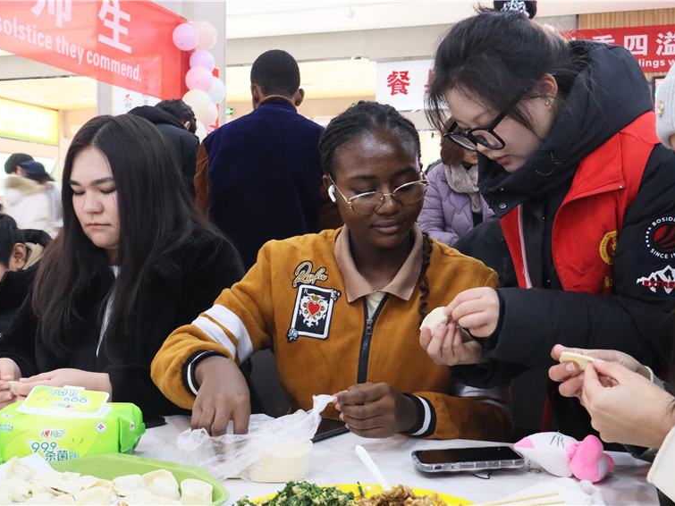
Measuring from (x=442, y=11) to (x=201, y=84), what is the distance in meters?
3.59

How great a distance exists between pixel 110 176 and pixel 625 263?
1.25 metres

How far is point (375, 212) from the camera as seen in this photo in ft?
4.98

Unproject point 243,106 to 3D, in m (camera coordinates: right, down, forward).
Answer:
(-1.55, -2.42, 11.01)

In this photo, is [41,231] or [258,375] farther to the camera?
[41,231]

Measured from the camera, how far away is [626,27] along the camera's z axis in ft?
21.3

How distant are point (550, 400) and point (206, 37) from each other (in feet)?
11.8

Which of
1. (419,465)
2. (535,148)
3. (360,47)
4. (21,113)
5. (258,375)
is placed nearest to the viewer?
(419,465)

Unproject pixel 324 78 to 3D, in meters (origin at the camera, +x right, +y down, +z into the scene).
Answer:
(-0.17, -2.43, 9.22)

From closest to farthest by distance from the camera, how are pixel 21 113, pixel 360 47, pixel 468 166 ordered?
pixel 468 166 < pixel 360 47 < pixel 21 113

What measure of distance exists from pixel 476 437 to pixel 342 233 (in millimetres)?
595

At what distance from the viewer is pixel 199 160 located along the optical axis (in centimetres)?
286

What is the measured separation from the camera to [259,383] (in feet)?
5.54

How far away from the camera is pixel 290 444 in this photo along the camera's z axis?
108 cm

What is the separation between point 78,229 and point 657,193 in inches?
56.9

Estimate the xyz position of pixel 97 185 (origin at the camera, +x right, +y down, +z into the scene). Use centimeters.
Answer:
(-62, -17, 173)

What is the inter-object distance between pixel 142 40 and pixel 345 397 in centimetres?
320

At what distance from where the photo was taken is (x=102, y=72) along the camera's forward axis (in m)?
3.51

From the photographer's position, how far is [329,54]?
777 cm

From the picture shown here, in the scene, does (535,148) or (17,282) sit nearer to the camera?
(535,148)

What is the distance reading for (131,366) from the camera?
1.50 meters

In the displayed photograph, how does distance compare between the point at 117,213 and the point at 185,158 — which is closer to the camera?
the point at 117,213

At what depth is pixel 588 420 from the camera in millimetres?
1371
